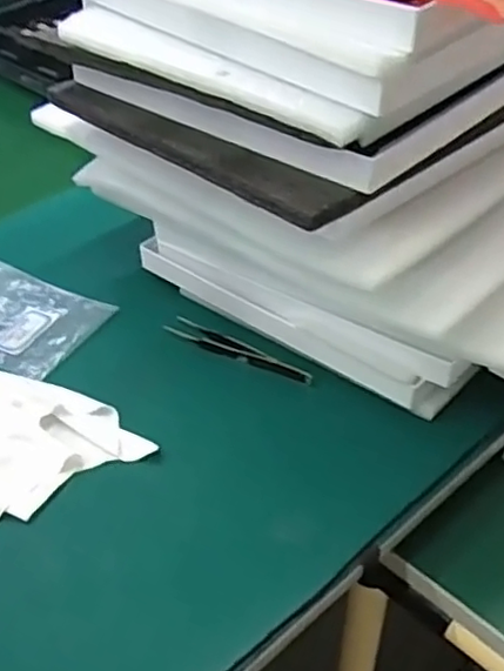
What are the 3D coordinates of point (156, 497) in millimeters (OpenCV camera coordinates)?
(-58, 99, 435)

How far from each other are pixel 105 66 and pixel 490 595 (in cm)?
39.7

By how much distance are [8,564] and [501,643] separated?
0.280 meters

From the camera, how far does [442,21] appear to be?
36.9cm

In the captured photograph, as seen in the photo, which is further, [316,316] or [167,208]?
[167,208]

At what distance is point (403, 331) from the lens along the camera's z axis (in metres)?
0.405

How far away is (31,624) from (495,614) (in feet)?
0.853

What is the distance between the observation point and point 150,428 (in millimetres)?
477

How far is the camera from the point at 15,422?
18.43 inches

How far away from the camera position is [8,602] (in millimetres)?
380

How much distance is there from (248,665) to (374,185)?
257 millimetres

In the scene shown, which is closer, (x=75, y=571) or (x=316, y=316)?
(x=75, y=571)

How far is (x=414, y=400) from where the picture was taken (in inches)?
18.69

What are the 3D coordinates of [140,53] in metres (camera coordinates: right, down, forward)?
(-0.068, -0.163, 0.453)

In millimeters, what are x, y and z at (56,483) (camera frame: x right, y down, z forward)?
(-121, 92, 439)

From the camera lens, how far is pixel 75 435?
0.473 m

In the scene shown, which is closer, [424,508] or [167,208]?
[424,508]

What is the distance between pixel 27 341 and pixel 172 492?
18.6 cm

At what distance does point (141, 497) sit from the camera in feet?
1.427

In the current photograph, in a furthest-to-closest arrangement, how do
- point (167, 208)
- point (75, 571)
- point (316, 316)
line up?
1. point (167, 208)
2. point (316, 316)
3. point (75, 571)

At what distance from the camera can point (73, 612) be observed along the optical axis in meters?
0.381

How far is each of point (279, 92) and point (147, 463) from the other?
22.4 centimetres

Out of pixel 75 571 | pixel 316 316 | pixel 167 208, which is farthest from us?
pixel 167 208
